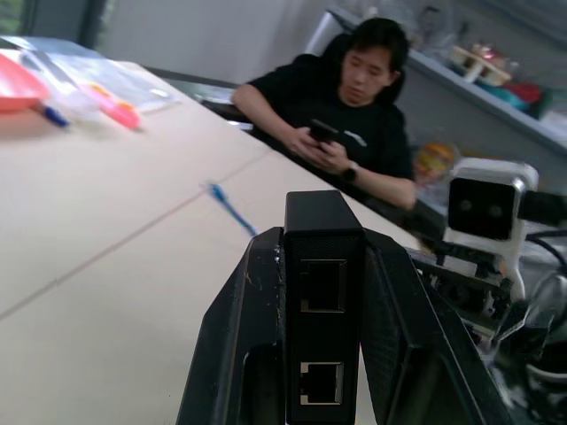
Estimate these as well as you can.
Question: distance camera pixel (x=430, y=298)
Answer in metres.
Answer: Approximately 0.065 metres.

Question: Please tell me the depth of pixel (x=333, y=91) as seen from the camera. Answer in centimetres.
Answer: Somewhere near 108.0 centimetres.

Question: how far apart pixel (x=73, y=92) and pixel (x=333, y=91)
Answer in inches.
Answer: About 31.3 inches apart.

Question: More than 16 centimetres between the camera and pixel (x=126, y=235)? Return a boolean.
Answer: true

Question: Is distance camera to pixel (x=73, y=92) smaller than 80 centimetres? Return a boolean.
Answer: true

